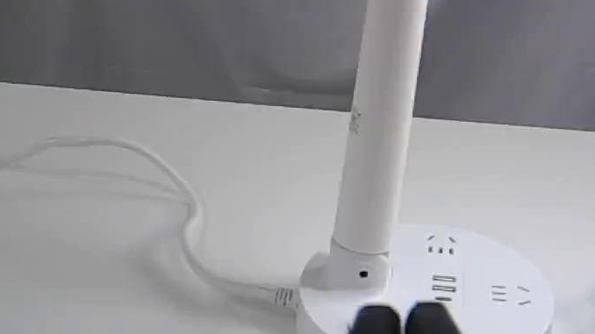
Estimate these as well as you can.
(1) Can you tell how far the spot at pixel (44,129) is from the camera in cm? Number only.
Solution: 72.7
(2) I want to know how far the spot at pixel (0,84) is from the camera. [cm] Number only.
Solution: 82.8
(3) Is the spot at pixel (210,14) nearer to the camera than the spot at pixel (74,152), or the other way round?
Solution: spot at pixel (74,152)
